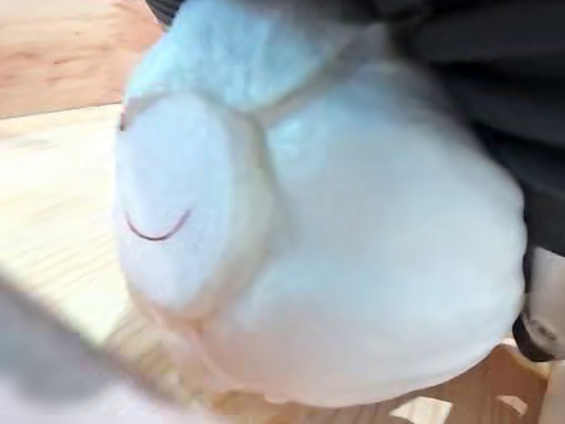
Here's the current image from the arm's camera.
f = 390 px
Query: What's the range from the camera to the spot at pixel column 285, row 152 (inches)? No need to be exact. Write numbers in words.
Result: Three inches.
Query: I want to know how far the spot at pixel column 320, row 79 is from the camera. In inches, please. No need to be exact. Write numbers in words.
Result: Three inches.
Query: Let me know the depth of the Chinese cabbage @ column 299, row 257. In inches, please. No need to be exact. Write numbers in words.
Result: Three inches.
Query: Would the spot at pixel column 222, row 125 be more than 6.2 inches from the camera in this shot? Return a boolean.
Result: False
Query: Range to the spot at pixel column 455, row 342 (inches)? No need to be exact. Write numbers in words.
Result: Three inches.
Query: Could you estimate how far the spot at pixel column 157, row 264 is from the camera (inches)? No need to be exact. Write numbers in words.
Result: Three inches.
